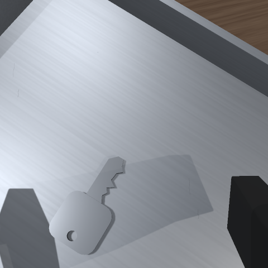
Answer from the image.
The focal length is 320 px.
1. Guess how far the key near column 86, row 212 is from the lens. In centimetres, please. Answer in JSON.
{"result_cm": 12.9}
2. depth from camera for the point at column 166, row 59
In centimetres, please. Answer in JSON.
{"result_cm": 15.2}
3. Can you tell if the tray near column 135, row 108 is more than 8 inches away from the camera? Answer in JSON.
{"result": false}
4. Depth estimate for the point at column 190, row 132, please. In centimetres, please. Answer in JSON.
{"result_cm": 14.3}
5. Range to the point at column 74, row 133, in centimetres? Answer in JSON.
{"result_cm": 14.1}
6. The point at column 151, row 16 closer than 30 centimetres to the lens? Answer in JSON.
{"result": true}
